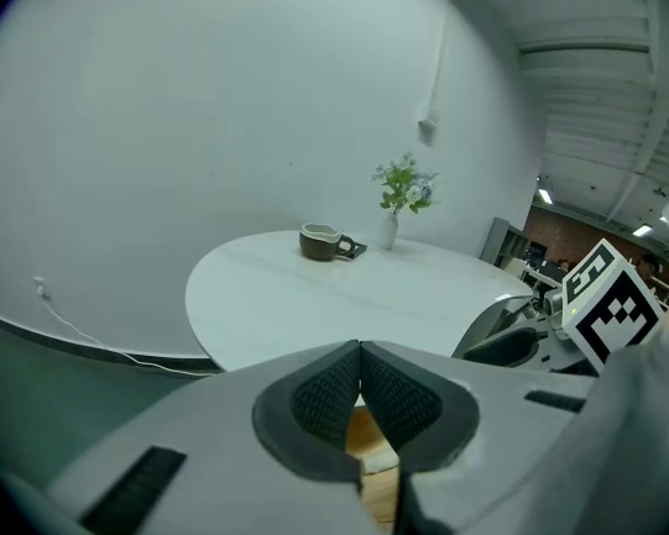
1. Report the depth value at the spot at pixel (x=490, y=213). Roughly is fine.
1.12 meters
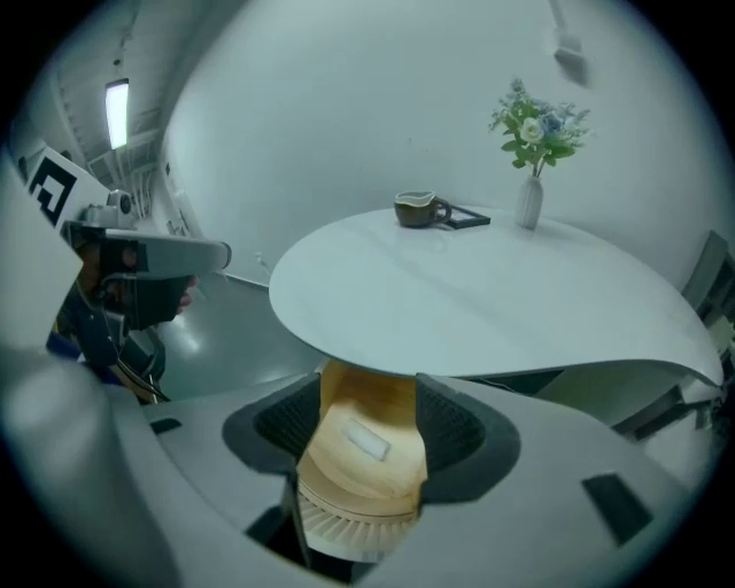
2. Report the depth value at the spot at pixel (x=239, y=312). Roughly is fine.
1.41 meters
